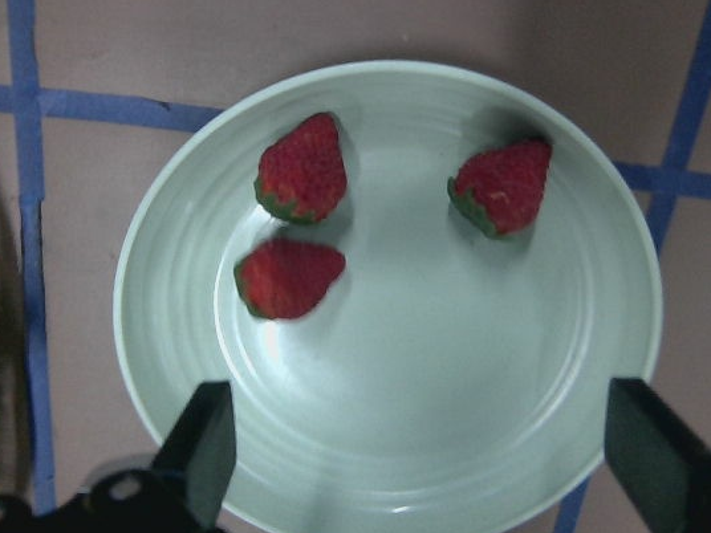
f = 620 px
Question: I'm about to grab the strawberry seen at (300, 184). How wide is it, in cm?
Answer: 3.1 cm.

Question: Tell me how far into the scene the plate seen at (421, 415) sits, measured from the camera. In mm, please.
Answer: 249 mm.

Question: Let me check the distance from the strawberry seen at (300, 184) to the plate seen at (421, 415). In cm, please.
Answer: 11.0 cm.

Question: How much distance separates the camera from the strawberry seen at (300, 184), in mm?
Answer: 197 mm.

